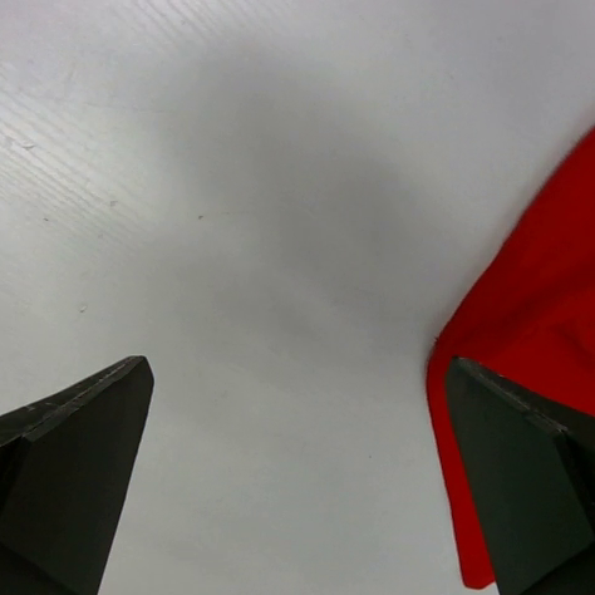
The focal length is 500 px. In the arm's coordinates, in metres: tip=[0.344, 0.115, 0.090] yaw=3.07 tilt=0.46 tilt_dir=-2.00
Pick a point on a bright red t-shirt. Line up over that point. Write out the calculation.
Bright red t-shirt: pixel (581, 314)
Going straight down, the gripper lands at: (264, 268)
Error right in the picture ≈ 0.141 m
Error up in the picture ≈ -0.020 m
Picture right, in the arm's axes = (cos(yaw), sin(yaw)) = (cos(3.07), sin(3.07)) = (-0.997, 0.072)
Picture up, in the arm's axes = (-sin(yaw), cos(yaw)) = (-0.072, -0.997)
Move = error right × picture right + error up × picture up = 0.141 × (-0.997, 0.072) + (-0.020) × (-0.072, -0.997) = (-0.139, 0.030) m
Target = tip + move = (0.344, 0.115) + (-0.139, 0.030) = (0.205, 0.145) m
Distance to move = √((-0.139)² + 0.030²) = 0.142 m
Lined up before moving (within 0.02 m)? 0.142 ≥ 0.02, so no
